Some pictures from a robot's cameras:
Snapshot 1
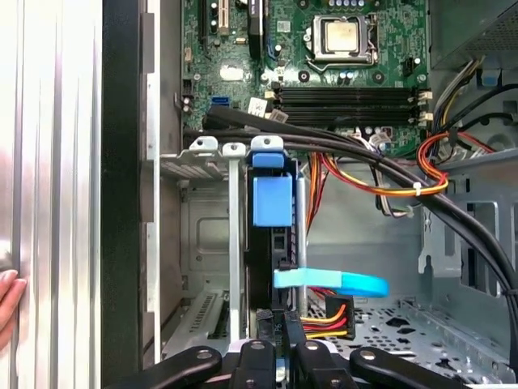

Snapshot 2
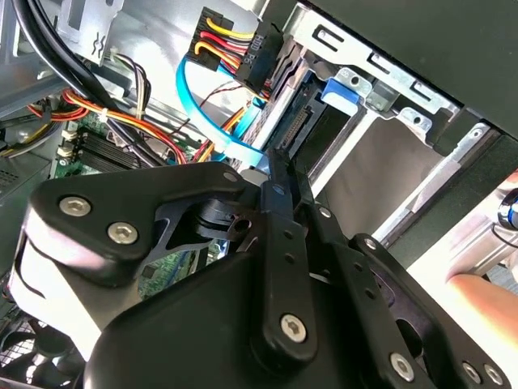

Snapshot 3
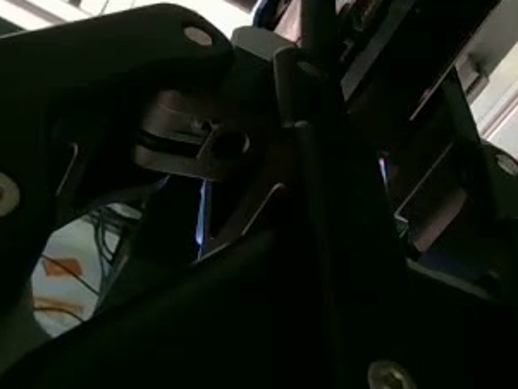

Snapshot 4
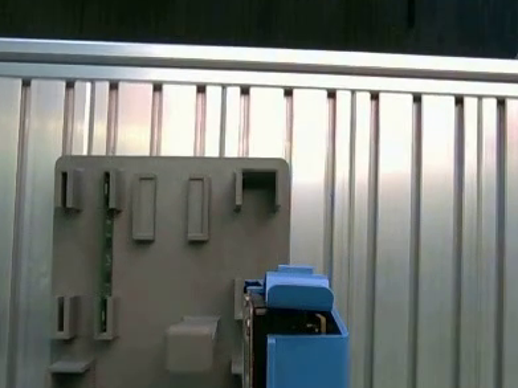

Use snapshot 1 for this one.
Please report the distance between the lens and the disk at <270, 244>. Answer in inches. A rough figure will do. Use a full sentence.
The image puts the disk at <270, 244> at a depth of 7in.
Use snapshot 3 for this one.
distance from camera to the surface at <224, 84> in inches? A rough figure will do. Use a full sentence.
The surface at <224, 84> sits 4in from the camera.
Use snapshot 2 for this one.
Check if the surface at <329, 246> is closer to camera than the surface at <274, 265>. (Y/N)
N
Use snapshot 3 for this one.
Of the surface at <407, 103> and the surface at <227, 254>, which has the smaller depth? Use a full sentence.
Between the surface at <407, 103> and the surface at <227, 254>, the lens is nearest to the surface at <227, 254>.
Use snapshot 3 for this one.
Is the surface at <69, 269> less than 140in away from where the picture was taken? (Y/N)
Y
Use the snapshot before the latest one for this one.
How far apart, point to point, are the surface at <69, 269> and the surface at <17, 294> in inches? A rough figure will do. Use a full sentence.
As the crow flies, the surface at <69, 269> to the surface at <17, 294> is 63in.
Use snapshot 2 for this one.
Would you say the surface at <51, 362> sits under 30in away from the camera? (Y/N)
Y
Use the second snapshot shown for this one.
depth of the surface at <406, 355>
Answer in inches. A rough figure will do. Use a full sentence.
From where the picture was taken, the surface at <406, 355> is about 3in away.
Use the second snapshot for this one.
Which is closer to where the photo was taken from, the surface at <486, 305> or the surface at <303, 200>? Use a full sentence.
Comparing the surface at <486, 305> and the surface at <303, 200>, the smaller distance from the camera belongs to the surface at <303, 200>.
